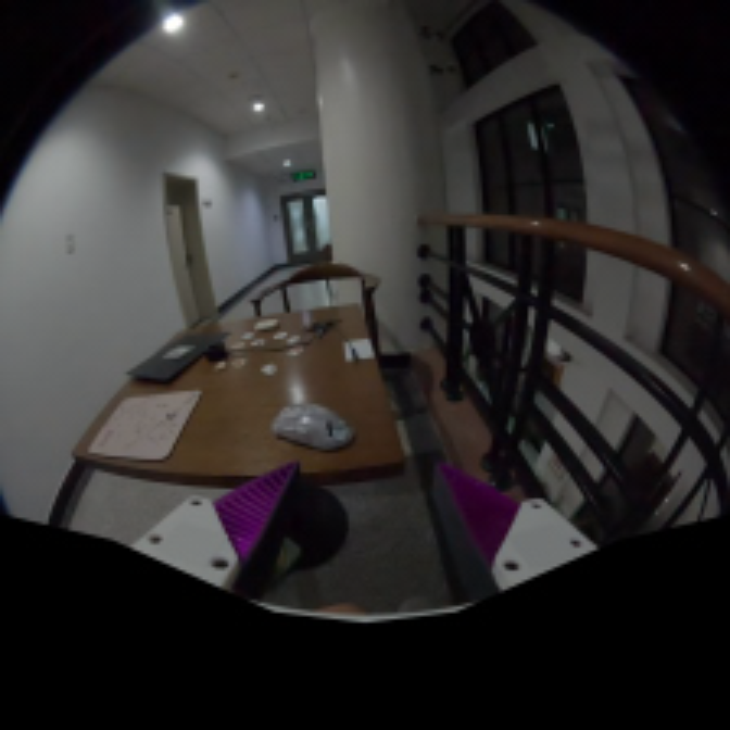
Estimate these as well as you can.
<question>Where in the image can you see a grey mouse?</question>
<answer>(314, 425)</answer>
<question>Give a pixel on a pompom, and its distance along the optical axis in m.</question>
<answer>not in view</answer>
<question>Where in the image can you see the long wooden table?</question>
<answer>(229, 415)</answer>
